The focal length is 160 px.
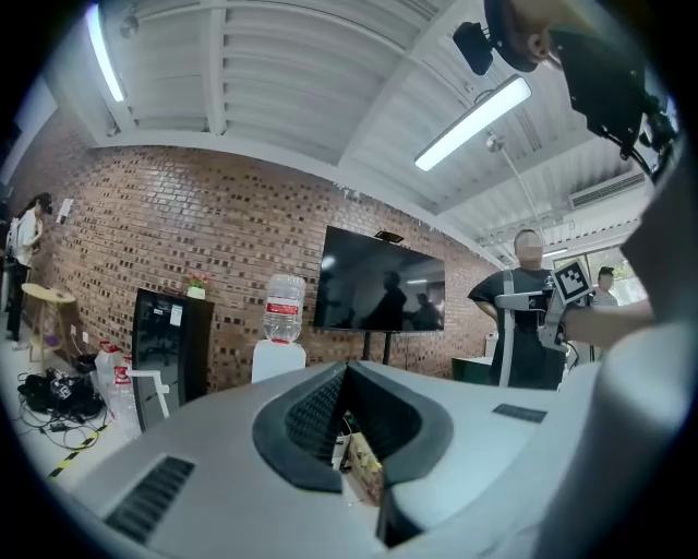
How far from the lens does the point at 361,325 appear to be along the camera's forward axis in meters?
1.16

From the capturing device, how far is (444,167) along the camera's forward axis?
5.828ft

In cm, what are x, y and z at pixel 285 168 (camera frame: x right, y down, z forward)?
(-68.7, -114.9, 150.0)

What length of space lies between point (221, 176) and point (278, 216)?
736 mm

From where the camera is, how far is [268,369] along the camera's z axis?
83.5 centimetres

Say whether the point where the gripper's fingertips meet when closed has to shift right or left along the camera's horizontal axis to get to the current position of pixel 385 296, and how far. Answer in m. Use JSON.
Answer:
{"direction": "right", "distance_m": 0.271}

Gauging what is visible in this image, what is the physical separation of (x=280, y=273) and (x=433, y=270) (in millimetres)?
1442

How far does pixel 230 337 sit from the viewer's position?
1097 millimetres

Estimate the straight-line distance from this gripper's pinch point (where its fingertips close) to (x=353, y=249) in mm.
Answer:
1141

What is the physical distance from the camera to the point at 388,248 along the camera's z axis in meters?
1.35

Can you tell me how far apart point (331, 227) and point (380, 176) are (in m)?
1.55

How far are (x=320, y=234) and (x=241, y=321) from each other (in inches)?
41.23

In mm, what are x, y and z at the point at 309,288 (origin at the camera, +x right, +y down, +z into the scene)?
(-364, 106, 1439)

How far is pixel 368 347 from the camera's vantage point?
1306 millimetres

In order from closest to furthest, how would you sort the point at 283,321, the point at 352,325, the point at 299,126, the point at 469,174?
the point at 283,321, the point at 352,325, the point at 299,126, the point at 469,174

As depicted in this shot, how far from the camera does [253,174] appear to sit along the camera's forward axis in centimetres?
134.7

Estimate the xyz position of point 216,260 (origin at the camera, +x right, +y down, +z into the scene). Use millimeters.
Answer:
(-1093, -135, 1131)

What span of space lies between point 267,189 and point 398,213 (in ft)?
5.29

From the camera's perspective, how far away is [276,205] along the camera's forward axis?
1.41m

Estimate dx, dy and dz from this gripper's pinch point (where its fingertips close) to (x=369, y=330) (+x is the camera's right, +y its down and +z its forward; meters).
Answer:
(0.133, 0.341, 1.065)

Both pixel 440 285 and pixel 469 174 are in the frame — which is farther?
pixel 469 174

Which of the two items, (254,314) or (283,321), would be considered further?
(254,314)

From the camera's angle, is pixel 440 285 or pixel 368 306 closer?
pixel 368 306

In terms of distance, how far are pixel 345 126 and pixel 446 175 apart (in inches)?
58.73

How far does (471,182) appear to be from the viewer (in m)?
1.91

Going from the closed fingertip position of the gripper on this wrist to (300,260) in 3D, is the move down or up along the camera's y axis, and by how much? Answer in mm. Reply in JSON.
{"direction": "up", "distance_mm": 202}

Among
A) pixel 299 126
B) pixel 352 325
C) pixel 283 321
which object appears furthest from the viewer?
pixel 299 126
